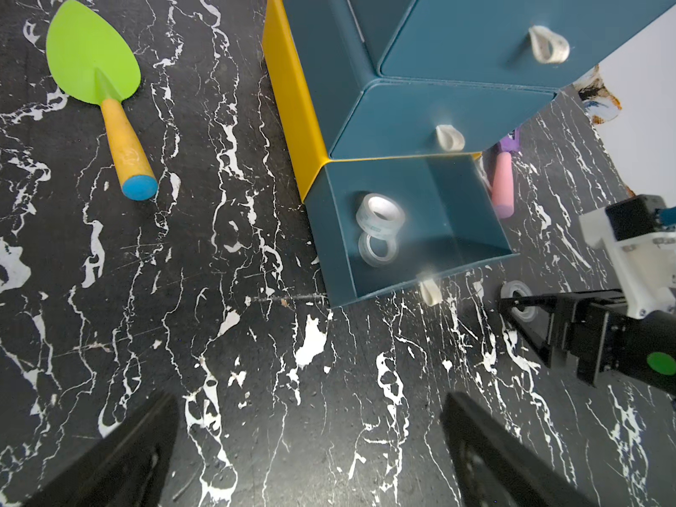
Prompt: How far apart are the surface at 264,298 and the surface at 34,342 in real space, point to point?
Response: I'd say 16.2 centimeters.

Prompt: distance the surface at 494,301 and the surface at 355,202
Response: About 19.9 centimeters, straight-line.

Prompt: Distance of the surface at 34,342 from the lens?
Response: Approximately 17.8 centimeters.

Prompt: Please tell me the depth of the surface at 355,202 as seen from the camera.
Response: Roughly 31.4 centimeters.

Prompt: farther from camera: the surface at 264,298 or the surface at 241,434?
Response: It's the surface at 264,298.

Prompt: Quick sanity check: the surface at 402,422 more than 34 centimeters out from the camera?
Response: No

Prompt: Which object lies further away from the lens, the surface at 338,145 or the surface at 494,301?
Response: I think the surface at 494,301.

Prompt: How far apart, point to point, are the surface at 338,145 and the surface at 402,422?
Response: roughly 23.1 centimeters

